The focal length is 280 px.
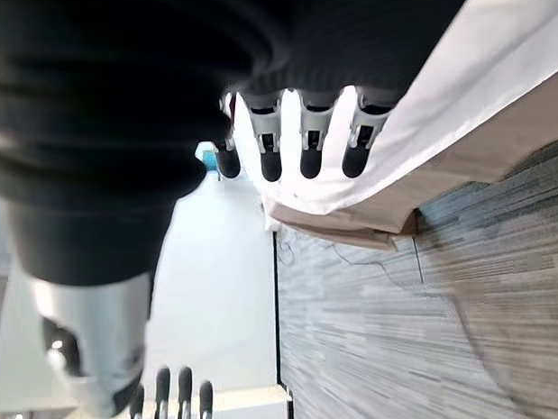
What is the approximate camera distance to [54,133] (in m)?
0.05

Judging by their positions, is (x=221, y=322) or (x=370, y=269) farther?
(x=221, y=322)

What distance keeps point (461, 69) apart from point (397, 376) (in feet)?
3.87

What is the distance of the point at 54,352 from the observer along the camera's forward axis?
71 millimetres

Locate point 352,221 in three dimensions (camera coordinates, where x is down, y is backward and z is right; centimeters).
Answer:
(3.3, -77.1, 19.8)

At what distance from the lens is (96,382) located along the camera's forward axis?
0.08 meters

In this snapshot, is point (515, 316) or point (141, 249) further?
point (515, 316)

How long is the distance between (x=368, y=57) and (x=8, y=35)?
0.07 meters

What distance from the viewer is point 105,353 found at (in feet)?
0.24

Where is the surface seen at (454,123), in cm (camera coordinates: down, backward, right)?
(-9.1, -32.0, 18.9)

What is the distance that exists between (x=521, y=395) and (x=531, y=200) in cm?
45.9

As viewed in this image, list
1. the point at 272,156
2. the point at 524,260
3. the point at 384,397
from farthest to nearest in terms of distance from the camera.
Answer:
1. the point at 384,397
2. the point at 524,260
3. the point at 272,156

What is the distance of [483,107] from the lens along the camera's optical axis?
0.29 metres

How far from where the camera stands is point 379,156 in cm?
39.8

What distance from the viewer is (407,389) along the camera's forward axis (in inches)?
40.89

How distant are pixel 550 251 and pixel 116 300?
833 millimetres

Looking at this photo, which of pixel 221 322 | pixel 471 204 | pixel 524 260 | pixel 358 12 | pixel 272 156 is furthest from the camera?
pixel 221 322

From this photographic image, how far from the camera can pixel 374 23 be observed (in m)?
0.07

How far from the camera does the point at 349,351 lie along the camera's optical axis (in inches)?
57.68

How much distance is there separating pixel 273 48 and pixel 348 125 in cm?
31.1

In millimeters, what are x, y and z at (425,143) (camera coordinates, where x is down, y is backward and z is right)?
(-78, -355, 177)

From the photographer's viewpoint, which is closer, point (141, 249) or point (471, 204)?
point (141, 249)

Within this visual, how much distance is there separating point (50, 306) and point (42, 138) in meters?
0.04
